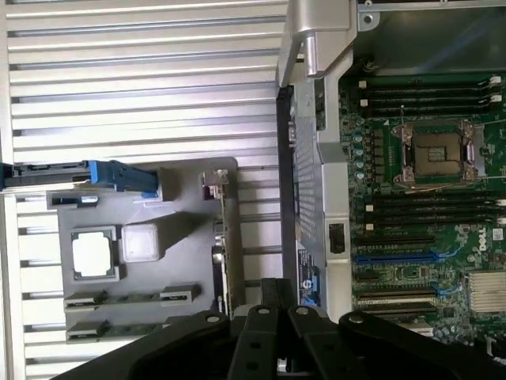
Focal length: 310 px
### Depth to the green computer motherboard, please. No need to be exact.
about 35cm

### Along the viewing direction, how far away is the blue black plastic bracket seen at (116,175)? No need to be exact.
about 23cm

